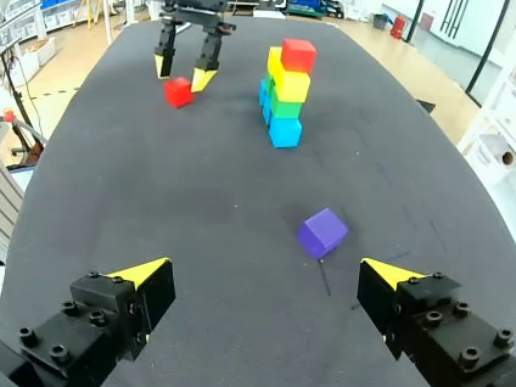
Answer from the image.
Does the small purple cube @ (x=323, y=230) have a width smaller than 0.03 metres? (yes/no)
No
With the yellow cube @ (x=293, y=84) as the reference, is the small purple cube @ (x=323, y=230) down or up on screen?
Down
The direction from the small purple cube @ (x=323, y=230) to the red cube @ (x=298, y=52) in the image: down or up?
Up
